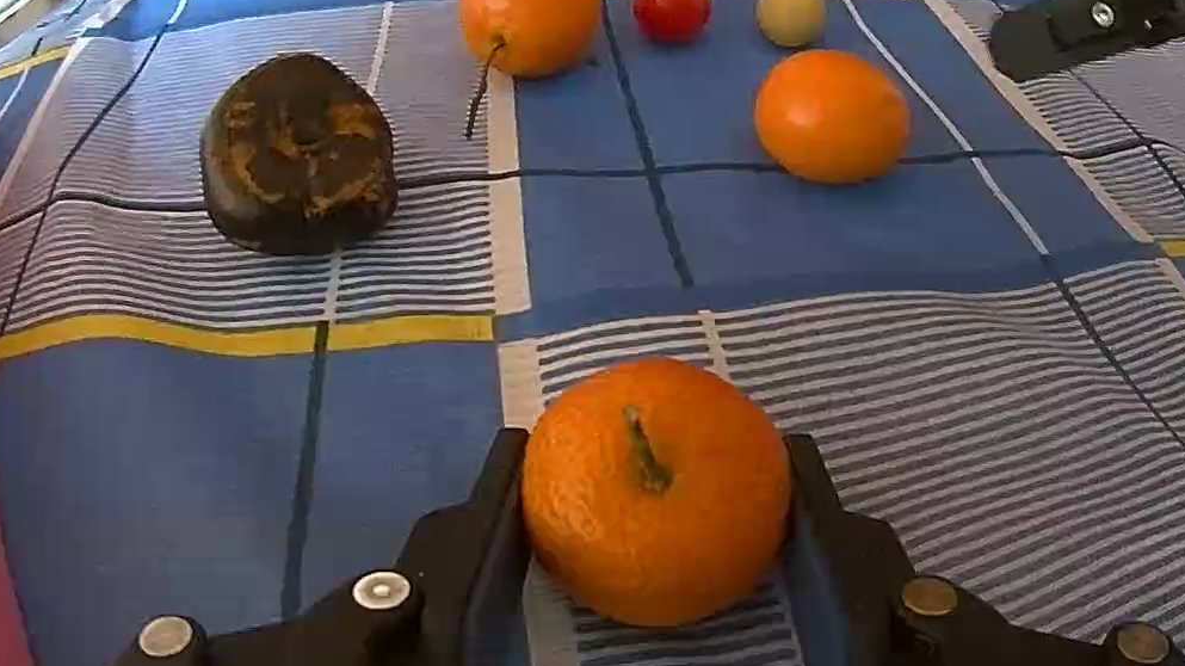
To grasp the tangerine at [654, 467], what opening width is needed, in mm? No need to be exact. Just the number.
37
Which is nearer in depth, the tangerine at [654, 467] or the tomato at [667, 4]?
tangerine
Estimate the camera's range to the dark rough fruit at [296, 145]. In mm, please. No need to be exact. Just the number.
146
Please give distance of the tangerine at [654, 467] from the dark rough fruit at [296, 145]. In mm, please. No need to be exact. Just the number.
108
